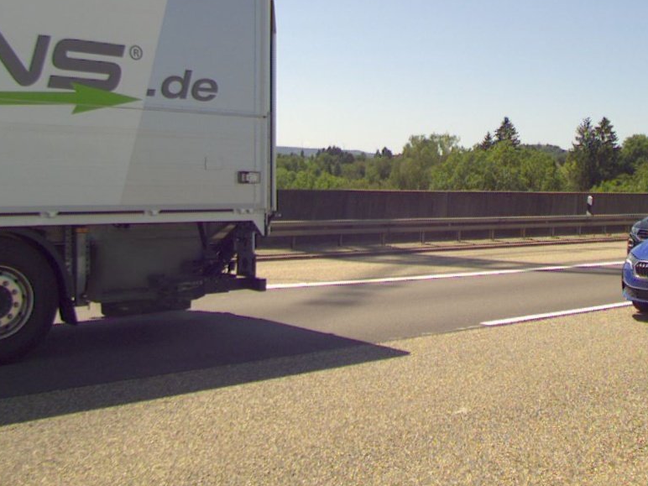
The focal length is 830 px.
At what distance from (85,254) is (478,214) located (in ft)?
55.2

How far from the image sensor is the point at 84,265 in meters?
7.97

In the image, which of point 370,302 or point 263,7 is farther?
point 370,302

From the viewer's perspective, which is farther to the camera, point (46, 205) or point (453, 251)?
point (453, 251)

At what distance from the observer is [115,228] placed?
374 inches

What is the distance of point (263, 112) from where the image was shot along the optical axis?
8531 mm

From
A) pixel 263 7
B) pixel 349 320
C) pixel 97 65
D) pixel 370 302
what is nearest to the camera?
pixel 97 65

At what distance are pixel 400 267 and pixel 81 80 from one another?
951 centimetres

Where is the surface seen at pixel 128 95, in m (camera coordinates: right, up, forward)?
(-1.76, 1.30, 7.66)

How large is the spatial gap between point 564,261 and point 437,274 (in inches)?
144

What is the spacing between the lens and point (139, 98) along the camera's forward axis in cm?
772

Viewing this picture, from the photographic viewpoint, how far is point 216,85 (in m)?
8.17

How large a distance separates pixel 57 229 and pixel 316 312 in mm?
3384

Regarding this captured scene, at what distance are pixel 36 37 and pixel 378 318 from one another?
15.3 feet

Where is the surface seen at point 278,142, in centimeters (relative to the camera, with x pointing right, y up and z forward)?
(-47, 101, 868)

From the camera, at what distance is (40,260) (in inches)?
363

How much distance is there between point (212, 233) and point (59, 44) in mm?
2570

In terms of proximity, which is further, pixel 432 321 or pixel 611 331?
pixel 432 321

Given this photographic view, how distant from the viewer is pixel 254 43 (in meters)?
8.43

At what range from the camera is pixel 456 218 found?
21.2m

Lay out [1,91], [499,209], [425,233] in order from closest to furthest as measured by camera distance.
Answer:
[1,91] < [425,233] < [499,209]

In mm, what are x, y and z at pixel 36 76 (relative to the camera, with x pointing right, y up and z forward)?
(-2410, 1351, 7126)

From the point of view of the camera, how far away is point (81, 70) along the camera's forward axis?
24.2ft
